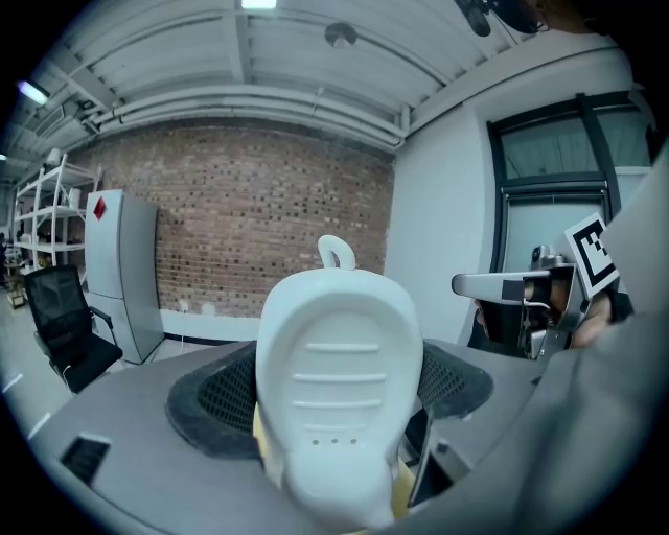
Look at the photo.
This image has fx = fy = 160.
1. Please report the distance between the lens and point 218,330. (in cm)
137.4 cm
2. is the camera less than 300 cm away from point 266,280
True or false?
True
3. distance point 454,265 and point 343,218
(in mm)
1131 mm
